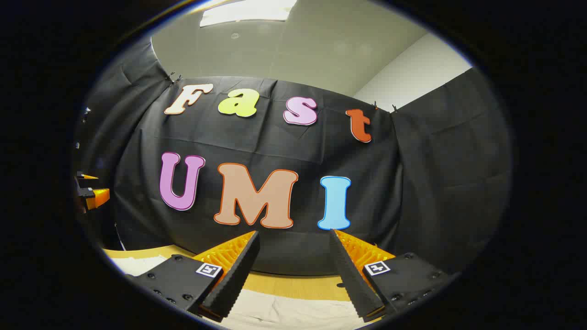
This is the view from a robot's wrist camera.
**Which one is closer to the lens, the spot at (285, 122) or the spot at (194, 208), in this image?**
The spot at (194, 208).

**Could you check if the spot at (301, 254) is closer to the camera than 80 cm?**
Yes.

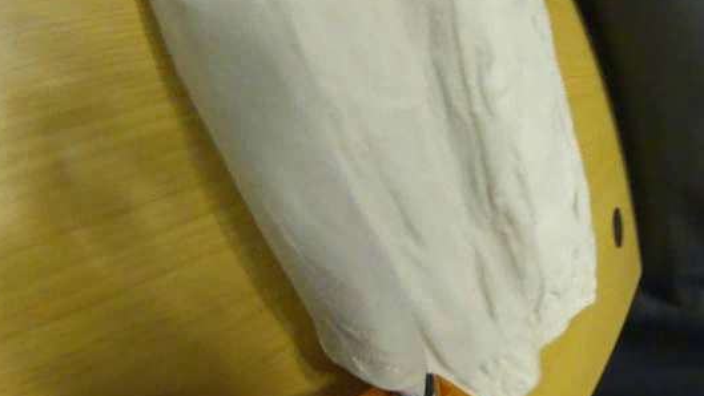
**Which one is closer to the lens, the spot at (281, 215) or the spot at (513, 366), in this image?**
The spot at (281, 215).

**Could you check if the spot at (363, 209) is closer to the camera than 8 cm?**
No.

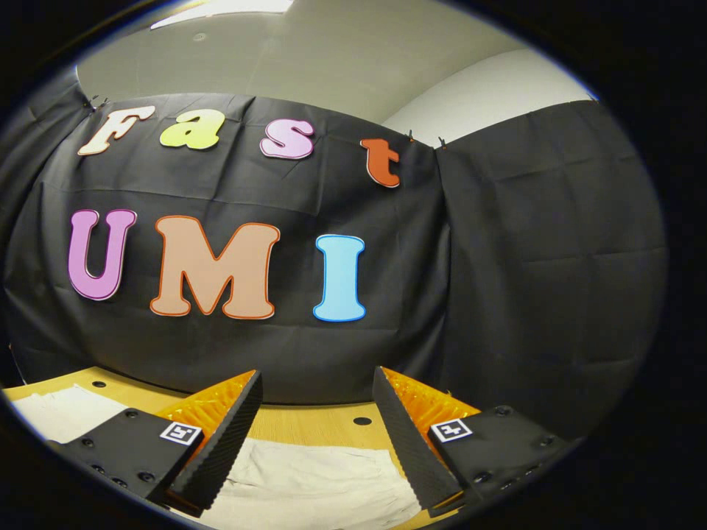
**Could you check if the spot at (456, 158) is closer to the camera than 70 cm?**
No.

